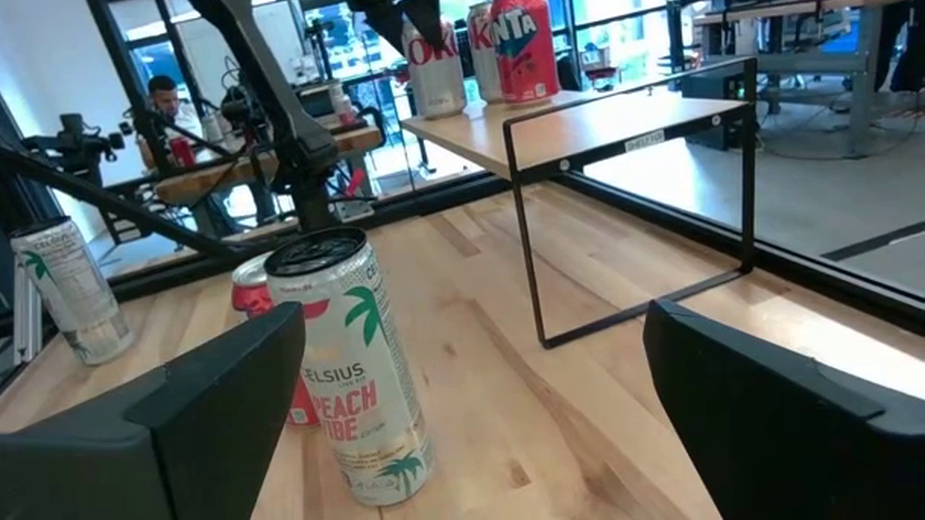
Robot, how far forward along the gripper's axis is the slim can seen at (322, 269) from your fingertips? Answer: 4.5 inches
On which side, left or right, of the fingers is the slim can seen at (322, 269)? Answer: left
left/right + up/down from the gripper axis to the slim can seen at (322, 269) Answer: 2.5 inches left; 1.4 inches down
